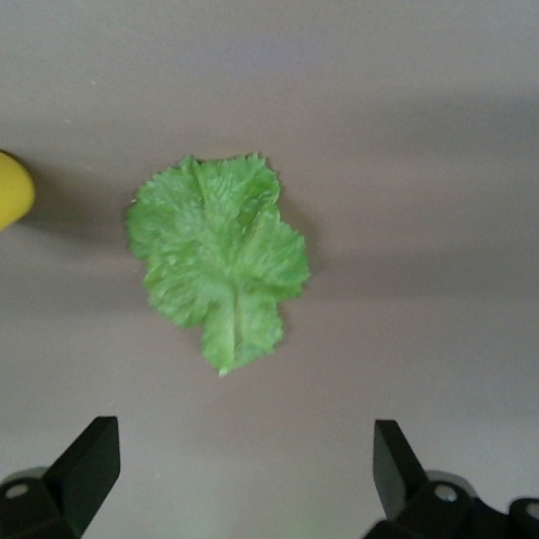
The camera's distance to the lettuce at (218, 247) comes out to 283 mm.
In the plane at right angles to the fingers, the tool must move to align with the lettuce at (218, 247) by 27 mm left and 61 mm up.
